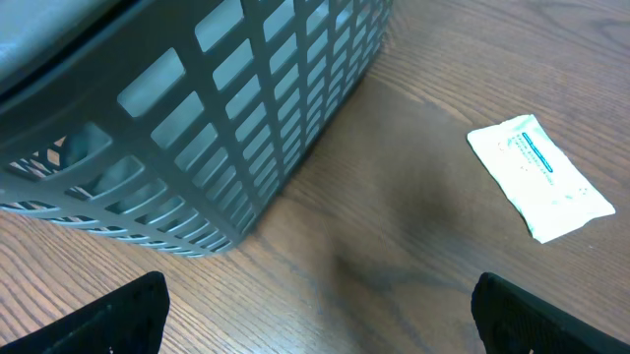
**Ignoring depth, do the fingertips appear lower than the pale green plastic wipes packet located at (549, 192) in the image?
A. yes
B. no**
A.

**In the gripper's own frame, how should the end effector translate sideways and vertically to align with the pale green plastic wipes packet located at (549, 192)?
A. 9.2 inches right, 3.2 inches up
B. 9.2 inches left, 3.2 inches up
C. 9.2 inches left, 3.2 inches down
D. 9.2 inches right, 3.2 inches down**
D.

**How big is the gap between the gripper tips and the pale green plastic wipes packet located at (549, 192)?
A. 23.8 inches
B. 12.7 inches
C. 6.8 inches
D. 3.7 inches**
B.

